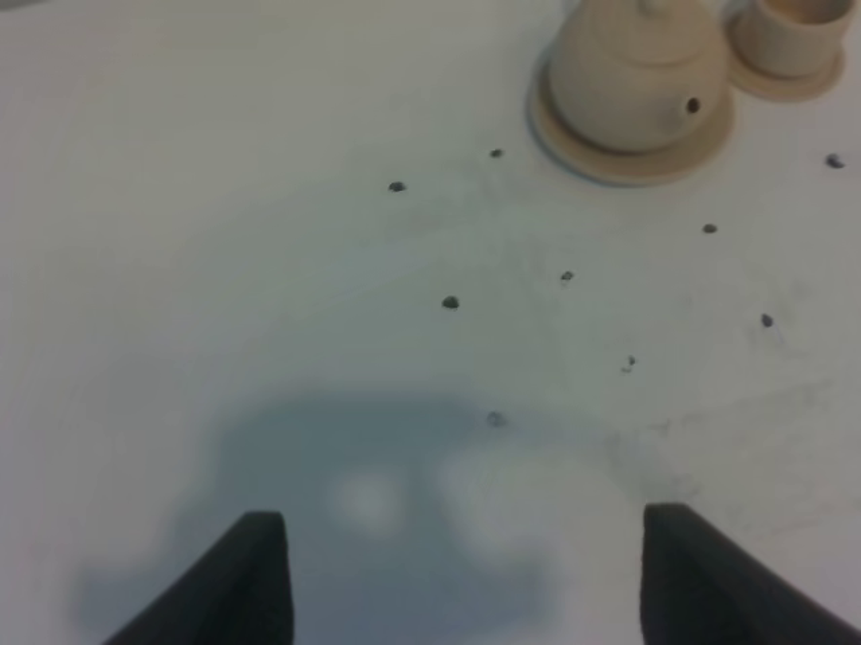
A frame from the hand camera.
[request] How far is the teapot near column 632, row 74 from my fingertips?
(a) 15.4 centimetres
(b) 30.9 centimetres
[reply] b
